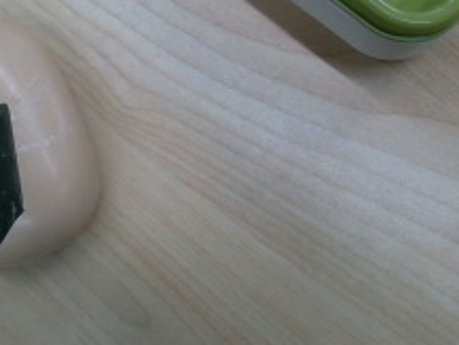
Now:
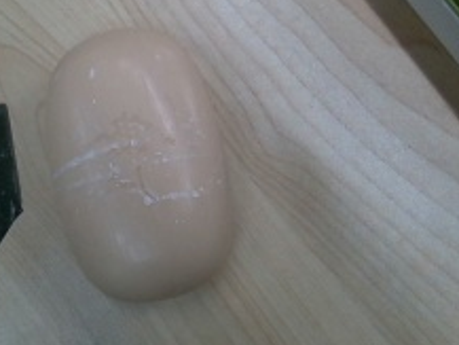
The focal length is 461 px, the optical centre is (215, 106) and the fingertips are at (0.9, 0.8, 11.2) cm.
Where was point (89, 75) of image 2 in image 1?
out of view
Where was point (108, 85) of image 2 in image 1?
out of view
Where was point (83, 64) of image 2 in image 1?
out of view
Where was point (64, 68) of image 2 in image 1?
out of view
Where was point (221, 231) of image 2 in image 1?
[84, 178]
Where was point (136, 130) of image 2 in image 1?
out of view
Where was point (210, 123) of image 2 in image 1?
[53, 80]
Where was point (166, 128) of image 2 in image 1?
[10, 90]
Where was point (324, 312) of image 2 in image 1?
[207, 237]
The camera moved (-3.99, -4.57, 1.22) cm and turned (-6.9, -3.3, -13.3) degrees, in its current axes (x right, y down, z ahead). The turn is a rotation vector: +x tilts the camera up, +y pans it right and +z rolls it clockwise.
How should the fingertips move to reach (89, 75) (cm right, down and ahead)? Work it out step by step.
Same point in image 1: out of view, so can't triangulate
Estimated depth ~ 14.8 cm
Right of the camera = (x - centre x) * depth / focal length = (89 - 215) * 14.8 / 461 = -4.0 cm
Down from the camera = (y - centre y) * depth / focal length = (75 - 106) * 14.8 / 461 = -1.0 cm
From the fingertips = (right, down, depth) - fingertips = (-4.0, -1.0, 14.8) - (0.9, 0.8, 11.2) = (-4.9, -1.8, 3.6) cm
If I closed now, would that point be between the fingertips? no
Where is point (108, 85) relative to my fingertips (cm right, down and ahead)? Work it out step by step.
Same point in image 1: out of view, so can't triangulate
Estimated depth ~ 14.8 cm
Right of the camera = (x - centre x) * depth / focal length = (108 - 215) * 14.8 / 461 = -3.4 cm
Down from the camera = (y - centre y) * depth / focal length = (85 - 106) * 14.8 / 461 = -0.7 cm
From the fingertips = (right, down, depth) - fingertips = (-3.4, -0.7, 14.8) - (0.9, 0.8, 11.2) = (-4.3, -1.5, 3.6) cm
If I closed now, would that point be between the fingertips? no
